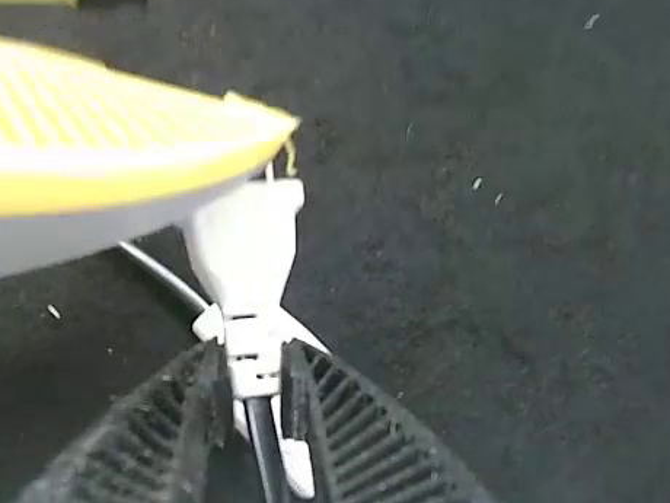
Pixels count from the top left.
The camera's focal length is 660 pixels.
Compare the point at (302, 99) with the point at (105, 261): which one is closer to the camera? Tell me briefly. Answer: The nearer one is the point at (105, 261).
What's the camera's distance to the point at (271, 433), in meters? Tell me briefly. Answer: Its depth is about 0.123 meters.
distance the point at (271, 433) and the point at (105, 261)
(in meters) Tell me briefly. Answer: Straight line: 0.089 meters.
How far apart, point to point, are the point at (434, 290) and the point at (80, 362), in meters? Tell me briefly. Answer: I get 0.107 meters.
